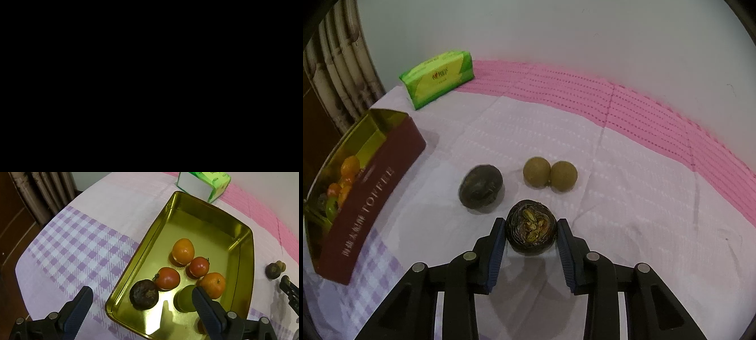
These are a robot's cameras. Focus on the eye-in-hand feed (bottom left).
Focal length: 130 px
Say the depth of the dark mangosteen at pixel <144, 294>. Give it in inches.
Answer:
Roughly 6.3 in.
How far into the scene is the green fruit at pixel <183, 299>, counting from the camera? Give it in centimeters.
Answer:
About 15.9 cm.
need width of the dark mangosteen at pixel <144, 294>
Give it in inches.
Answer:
The dark mangosteen at pixel <144, 294>: about 1.5 in.
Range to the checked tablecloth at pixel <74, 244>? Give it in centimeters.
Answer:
Maybe 21.9 cm.
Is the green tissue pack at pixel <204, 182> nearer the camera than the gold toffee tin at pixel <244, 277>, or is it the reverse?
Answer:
The gold toffee tin, I think.
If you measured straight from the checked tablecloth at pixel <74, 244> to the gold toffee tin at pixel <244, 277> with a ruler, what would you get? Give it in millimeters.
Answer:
Estimated: 306 mm.
